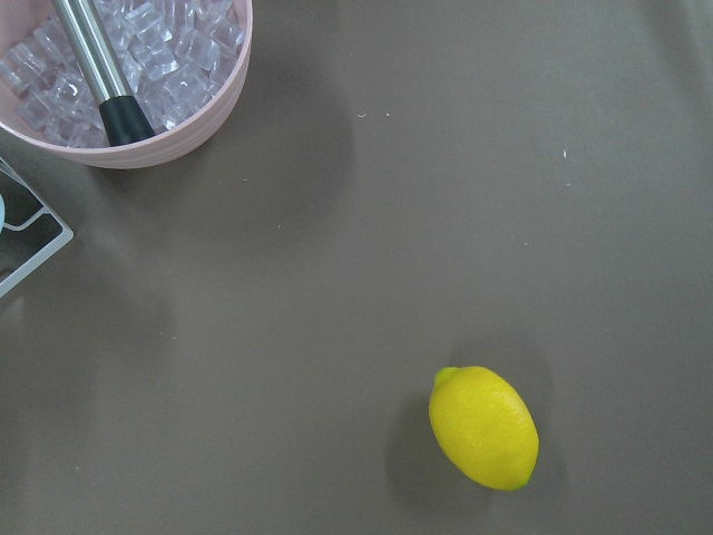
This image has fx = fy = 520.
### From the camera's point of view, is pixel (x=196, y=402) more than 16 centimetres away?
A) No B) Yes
B

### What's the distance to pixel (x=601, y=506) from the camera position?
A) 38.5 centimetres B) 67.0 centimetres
A

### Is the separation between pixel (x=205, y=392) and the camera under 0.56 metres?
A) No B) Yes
B

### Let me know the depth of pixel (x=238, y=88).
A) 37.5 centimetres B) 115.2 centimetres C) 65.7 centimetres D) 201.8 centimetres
A

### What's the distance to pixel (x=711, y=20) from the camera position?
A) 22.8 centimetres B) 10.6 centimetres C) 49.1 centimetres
C

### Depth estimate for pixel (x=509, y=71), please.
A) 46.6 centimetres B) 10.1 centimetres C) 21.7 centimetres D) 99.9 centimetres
A

